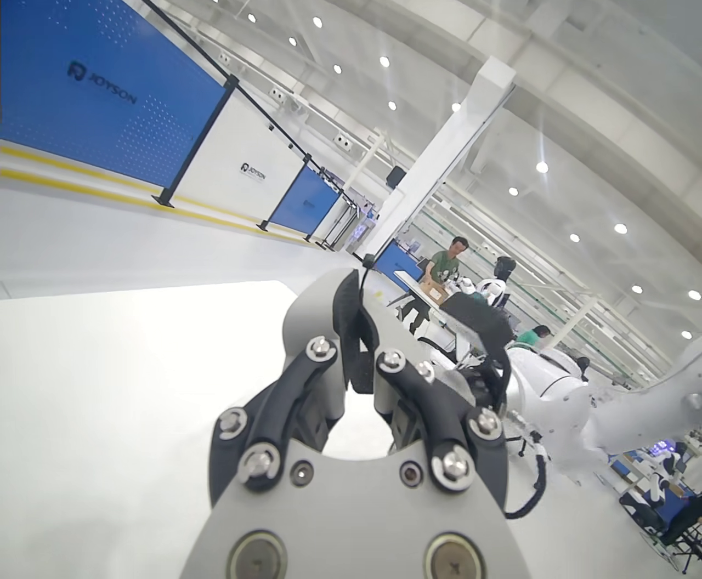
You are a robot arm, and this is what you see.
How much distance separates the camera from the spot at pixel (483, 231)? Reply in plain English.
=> Roughly 5.89 metres.
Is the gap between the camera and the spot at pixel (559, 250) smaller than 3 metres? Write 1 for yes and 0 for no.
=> 0
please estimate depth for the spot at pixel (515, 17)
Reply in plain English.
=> Somewhere near 2.72 metres.
